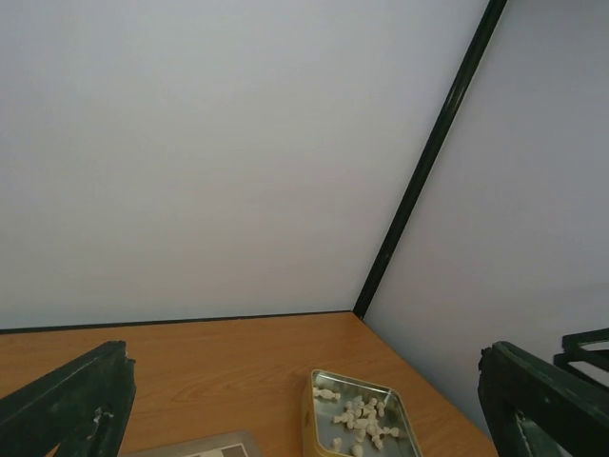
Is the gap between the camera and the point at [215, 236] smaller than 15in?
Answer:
Nope.
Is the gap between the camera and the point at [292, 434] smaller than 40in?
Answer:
Yep.
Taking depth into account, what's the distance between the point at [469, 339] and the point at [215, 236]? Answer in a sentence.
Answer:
My estimate is 25.7in.
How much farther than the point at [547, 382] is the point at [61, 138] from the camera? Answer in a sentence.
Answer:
It's 19.5in deeper.
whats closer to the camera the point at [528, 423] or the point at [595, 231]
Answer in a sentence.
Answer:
The point at [528, 423] is nearer the lens.
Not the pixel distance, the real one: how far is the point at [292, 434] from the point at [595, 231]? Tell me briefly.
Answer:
Straight line: 27.0in.
